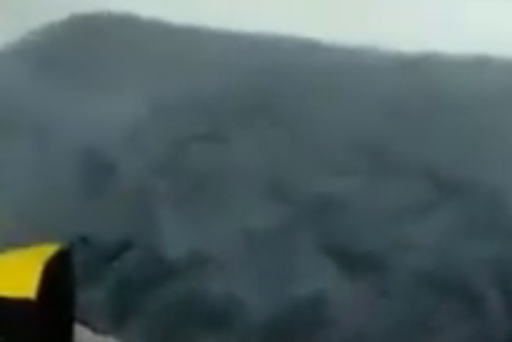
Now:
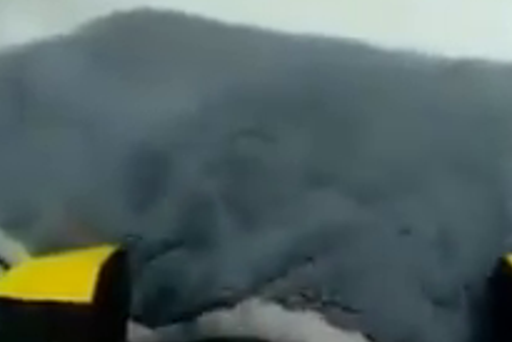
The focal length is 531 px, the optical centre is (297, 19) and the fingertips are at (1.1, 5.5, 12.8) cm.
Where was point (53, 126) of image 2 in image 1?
[6, 134]
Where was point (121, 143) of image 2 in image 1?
[74, 149]
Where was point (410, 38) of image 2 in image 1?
[366, 34]
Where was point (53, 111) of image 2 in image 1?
[5, 119]
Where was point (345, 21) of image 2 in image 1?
[294, 18]
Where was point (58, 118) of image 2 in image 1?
[10, 126]
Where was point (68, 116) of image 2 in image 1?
[20, 123]
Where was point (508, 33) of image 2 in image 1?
[463, 25]
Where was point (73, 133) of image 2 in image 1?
[26, 141]
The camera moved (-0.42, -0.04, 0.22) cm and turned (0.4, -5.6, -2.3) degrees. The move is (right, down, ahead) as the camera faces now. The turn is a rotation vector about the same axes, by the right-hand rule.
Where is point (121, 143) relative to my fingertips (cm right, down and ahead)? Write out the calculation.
Same point in image 1: (74, 149)
Lens distortion: too large to triangulate
Estimated depth ≈ 13.5 cm
Right of the camera ≈ -4.8 cm
Down from the camera ≈ 3.3 cm
Offset = (right, down, depth) − fingertips = (-4.8, 3.3, 13.5) − (1.1, 5.5, 12.8) = (-5.9, -2.2, 0.7) cm
Would the fingertips close on that exact spot? no
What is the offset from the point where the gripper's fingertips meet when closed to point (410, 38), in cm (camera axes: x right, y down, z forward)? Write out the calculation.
Same point in image 1: (366, 34)
Lens distortion: small
Corrected for the turn = (366, 34) rotated by (-0.4, 5.6, 2.3) degrees = (419, 42)
Disparity in x = 419 − 410 = 9 px, too small to triangulate
Estimated depth ≈ 33.5 cm
Right of the camera ≈ 7.3 cm
Down from the camera ≈ 1.2 cm
Offset = (right, down, depth) − fingertips = (7.3, 1.2, 33.5) − (1.1, 5.5, 12.8) = (6.2, -4.3, 20.7) cm
Would the fingertips close on that exact spot? no
